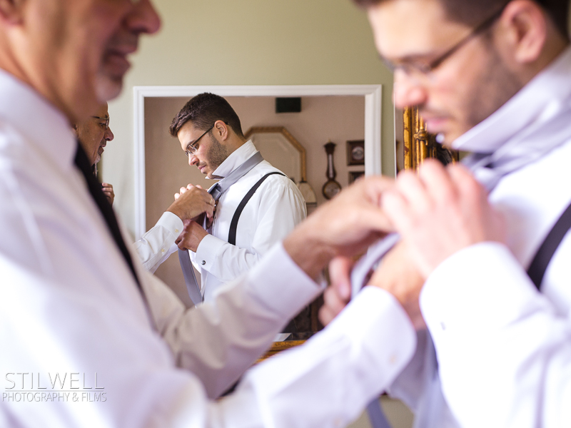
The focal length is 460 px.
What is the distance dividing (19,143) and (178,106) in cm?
145

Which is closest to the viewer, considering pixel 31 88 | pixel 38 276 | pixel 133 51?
pixel 38 276

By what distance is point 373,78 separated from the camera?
1.97 metres

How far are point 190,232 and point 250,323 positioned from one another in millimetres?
1058

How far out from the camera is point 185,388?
46cm

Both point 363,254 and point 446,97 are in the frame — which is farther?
point 363,254

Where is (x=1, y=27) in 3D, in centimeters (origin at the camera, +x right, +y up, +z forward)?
(-33, 22, 53)

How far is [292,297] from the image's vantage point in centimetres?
76

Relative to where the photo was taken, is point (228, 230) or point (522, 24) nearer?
point (522, 24)

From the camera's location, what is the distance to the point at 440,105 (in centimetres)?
58

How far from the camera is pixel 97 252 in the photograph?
0.47 metres

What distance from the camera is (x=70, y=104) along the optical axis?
584 millimetres

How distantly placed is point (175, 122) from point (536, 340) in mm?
1633

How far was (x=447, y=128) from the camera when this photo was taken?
598 millimetres

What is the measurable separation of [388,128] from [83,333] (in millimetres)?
1764

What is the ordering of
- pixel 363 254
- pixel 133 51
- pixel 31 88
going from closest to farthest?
pixel 31 88 → pixel 133 51 → pixel 363 254

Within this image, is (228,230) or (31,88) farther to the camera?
(228,230)

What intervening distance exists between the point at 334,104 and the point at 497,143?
4.53 feet

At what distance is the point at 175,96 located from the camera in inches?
73.0

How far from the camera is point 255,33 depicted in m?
1.91

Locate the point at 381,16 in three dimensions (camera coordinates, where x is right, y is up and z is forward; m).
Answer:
(0.12, 0.26, 0.59)

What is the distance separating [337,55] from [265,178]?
2.07 feet

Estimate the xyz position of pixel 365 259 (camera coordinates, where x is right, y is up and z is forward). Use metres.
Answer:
(0.11, -0.06, 0.63)
